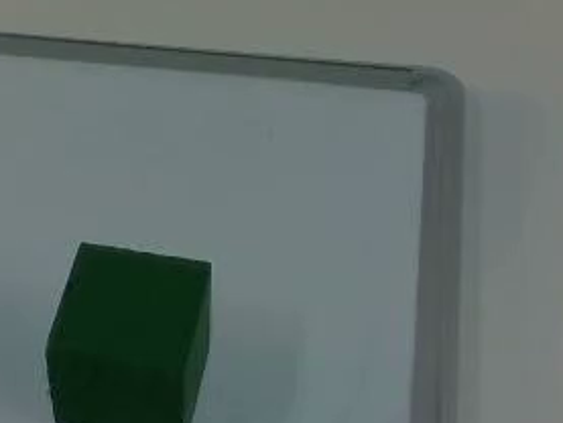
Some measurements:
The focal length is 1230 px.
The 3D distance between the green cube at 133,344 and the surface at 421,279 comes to 141 millimeters.
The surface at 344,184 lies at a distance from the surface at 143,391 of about 161 millimeters.
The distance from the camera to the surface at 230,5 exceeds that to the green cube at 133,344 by 227 millimeters.
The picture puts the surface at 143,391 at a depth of 408 millimeters.
